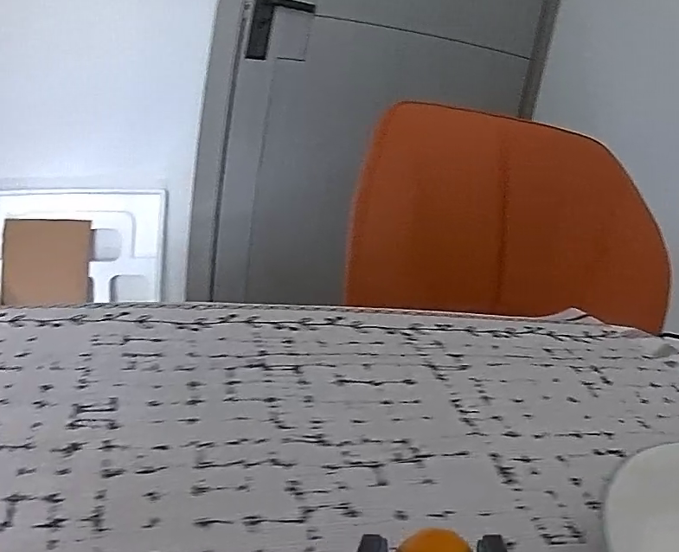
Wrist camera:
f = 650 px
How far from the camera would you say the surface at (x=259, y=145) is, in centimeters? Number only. 164.2
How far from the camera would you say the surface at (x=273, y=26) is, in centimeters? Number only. 153.9
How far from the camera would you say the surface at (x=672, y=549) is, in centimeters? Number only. 25.2
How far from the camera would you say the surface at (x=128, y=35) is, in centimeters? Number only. 147.7
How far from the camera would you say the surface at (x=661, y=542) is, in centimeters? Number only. 25.1
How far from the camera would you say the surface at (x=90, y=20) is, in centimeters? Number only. 144.0
